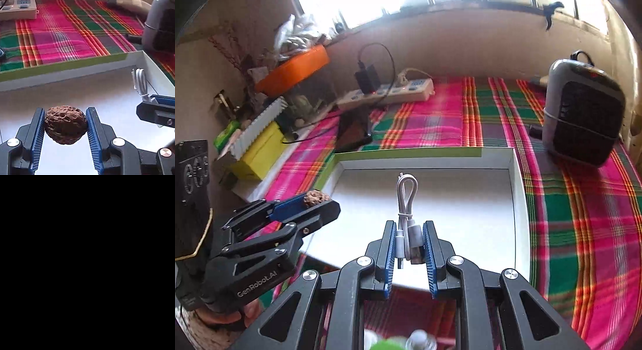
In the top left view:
**how far between point (x=100, y=46) and the brown walnut located at (x=65, y=124)
Roughly is fine. Don't use digits.**
twenty-three centimetres

**What's the spatial distance between the grey heater located at (x=168, y=26) and point (x=79, y=37)? Roughly is fine. Don't use digits.**
nineteen centimetres

**Quick check: how far is point (x=14, y=10) from the white tray located at (x=54, y=81)? Roughly is fine. Don't use digits.**
twenty-one centimetres

**What distance separates point (x=93, y=40) from point (x=100, y=127)? Roughly is fine. Don't use digits.**
twenty-five centimetres

**How far does the white tray located at (x=54, y=81) lie from the point of view of this shot? Roughly is fine. Don't use digits.**
twenty-one centimetres

**Depth check: which is nearer the camera, the brown walnut located at (x=65, y=124) or the grey heater located at (x=168, y=26)?**
the brown walnut

**Depth to point (x=100, y=46), please. Roughly is fine. Don't use digits.**
thirty centimetres

**Estimate how far point (x=124, y=9) lies from point (x=58, y=147) in the physical scene. Roughly is fine. Don't use digits.**
forty-seven centimetres

